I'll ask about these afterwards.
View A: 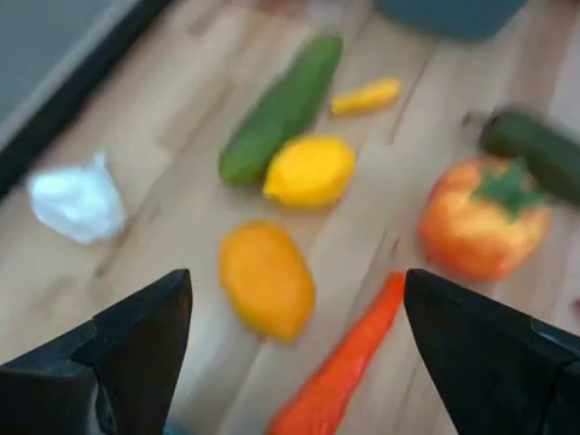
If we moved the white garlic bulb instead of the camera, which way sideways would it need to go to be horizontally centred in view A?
Right.
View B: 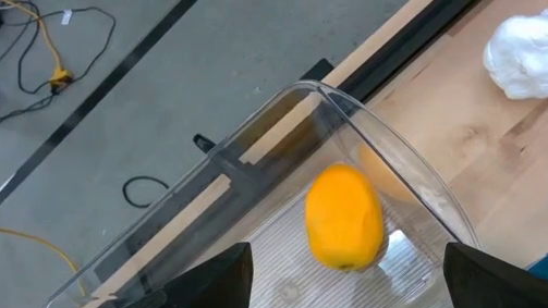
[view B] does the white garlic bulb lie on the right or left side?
Right.
